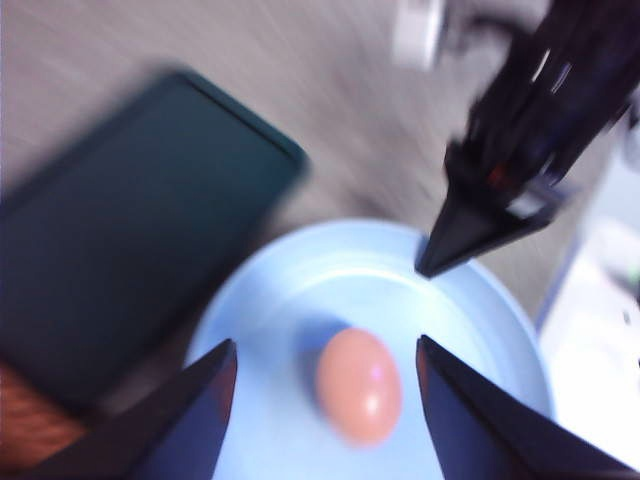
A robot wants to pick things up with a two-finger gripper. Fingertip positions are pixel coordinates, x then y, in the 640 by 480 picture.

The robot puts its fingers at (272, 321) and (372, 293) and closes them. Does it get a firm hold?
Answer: No

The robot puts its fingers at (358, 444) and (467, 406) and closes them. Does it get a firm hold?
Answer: No

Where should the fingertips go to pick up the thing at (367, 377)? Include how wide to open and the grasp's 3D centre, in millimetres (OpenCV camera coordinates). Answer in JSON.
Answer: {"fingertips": [[297, 386], [415, 393]], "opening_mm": 68, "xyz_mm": [14, 87, 262]}

